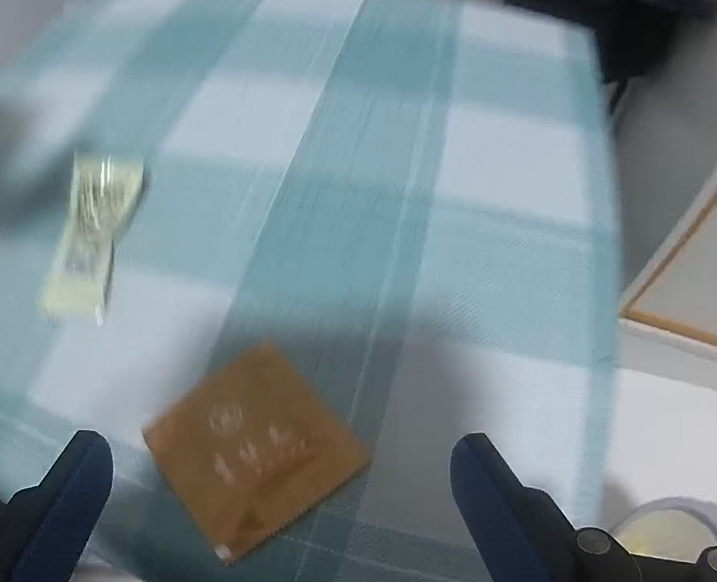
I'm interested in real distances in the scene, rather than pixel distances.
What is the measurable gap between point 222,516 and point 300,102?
0.703 feet

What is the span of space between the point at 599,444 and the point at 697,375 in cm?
54.4

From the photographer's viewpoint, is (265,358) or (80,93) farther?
(80,93)

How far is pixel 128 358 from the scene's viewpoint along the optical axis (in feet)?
0.610

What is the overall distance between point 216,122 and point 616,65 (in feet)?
1.342

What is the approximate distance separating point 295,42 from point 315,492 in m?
0.271

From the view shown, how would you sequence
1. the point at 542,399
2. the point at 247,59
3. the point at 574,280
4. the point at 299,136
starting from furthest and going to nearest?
the point at 247,59 → the point at 299,136 → the point at 574,280 → the point at 542,399

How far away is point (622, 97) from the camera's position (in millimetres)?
544

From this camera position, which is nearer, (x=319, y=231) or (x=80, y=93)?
(x=319, y=231)

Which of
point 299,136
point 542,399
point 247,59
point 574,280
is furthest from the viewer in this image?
point 247,59

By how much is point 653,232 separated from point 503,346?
1.201 feet

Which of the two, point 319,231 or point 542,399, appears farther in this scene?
point 319,231

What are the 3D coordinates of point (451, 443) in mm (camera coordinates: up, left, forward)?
(-54, -35, 171)

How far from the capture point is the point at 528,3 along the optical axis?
0.446m

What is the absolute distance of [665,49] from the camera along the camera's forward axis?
390 mm

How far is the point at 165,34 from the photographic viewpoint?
30.8cm

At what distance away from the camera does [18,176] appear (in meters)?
0.240

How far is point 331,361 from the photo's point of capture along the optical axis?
0.187 m

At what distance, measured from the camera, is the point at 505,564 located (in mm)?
79

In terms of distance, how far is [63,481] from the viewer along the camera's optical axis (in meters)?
0.077

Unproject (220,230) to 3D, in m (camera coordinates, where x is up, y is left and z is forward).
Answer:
(0.028, 0.062, 0.218)

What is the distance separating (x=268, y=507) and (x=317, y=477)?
0.065ft

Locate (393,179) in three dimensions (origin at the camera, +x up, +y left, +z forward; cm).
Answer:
(5.3, -1.7, 23.3)
